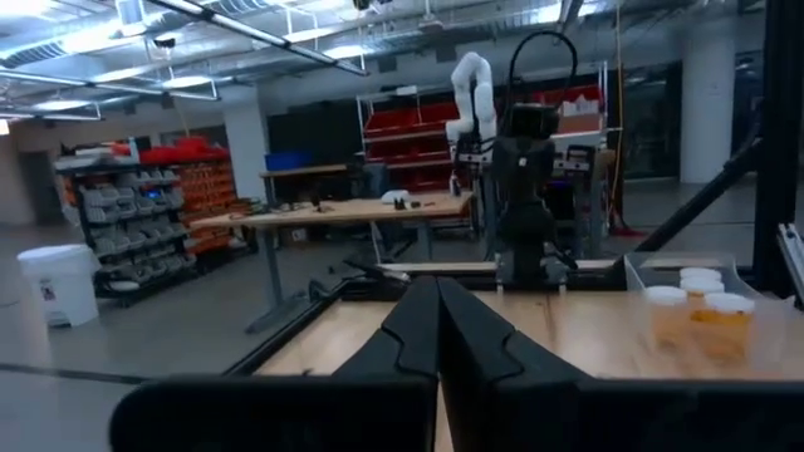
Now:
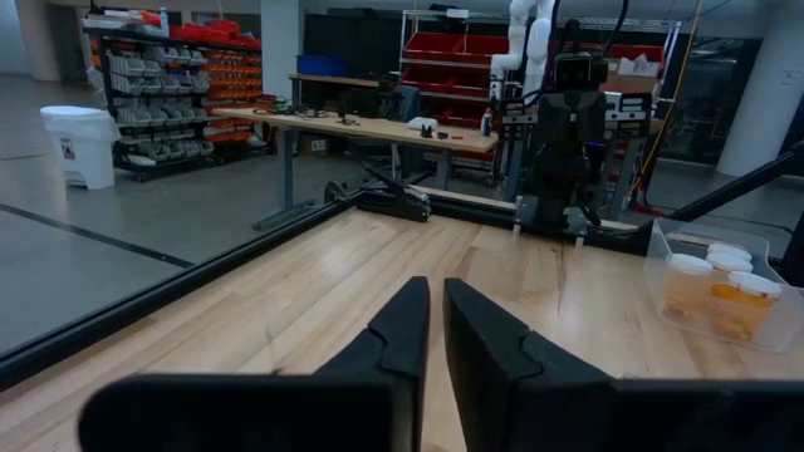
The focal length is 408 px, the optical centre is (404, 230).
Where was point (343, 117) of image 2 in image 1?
[318, 205]
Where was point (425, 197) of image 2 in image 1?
[405, 277]
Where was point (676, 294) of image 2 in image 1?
[662, 326]
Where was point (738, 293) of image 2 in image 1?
[716, 315]
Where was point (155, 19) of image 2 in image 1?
[124, 149]
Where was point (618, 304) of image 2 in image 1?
[611, 347]
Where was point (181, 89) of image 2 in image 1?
[157, 208]
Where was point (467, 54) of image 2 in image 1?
[424, 124]
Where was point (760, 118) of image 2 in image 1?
[703, 127]
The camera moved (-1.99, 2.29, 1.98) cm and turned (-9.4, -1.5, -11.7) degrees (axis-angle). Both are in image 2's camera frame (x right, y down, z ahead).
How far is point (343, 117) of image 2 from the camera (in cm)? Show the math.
In image 1: (318, 205)
Lens distortion: small
Without the rotation = (318, 205) rotated by (9.4, 1.5, 11.7) degrees = (341, 121)
Disparity in y = 121 − 117 = 4 px, too small to triangulate
Estimated depth ≈ 285.4 cm
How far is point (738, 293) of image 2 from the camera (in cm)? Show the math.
In image 1: (716, 315)
Lens distortion: small
Without the rotation = (716, 315) rotated by (9.4, 1.5, 11.7) degrees = (706, 310)
Disparity in x = 706 − 738 = -32 px
Pixels from centre = 706 − 404 = 302 px
Depth = (focal length × move right − pixels from centre × move ahead) / disparity = (408 × (-1.99) − 302 × 1.98) / (-32) = (-811.92 − 597.96) / (-32) = -1409.88 / (-32) = 44.1 cm
